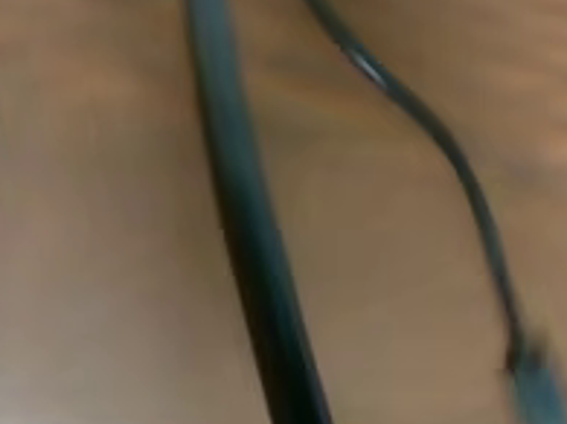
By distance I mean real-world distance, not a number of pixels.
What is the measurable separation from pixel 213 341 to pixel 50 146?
0.224 feet

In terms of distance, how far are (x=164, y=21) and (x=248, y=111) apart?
0.035 meters

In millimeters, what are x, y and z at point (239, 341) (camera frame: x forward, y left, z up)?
(260, 11, -35)

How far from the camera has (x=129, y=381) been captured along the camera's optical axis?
0.836 feet

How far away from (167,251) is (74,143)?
0.038 m

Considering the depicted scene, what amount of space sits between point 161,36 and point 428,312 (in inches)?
4.28

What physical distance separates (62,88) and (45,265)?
0.158 ft

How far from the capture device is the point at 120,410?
25.3cm

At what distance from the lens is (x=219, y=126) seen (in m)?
0.263

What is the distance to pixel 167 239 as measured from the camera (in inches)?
10.28

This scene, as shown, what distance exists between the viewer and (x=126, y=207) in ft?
0.856

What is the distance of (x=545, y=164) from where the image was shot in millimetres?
281

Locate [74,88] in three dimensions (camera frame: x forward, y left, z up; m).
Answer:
(0.263, 0.056, 0.034)

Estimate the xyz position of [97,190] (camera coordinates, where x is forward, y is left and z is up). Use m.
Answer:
(0.260, 0.049, 0.006)

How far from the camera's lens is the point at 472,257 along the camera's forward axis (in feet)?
0.896

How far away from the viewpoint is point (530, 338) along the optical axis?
0.894 ft

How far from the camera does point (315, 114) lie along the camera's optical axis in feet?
0.893

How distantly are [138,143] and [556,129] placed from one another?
0.409 feet
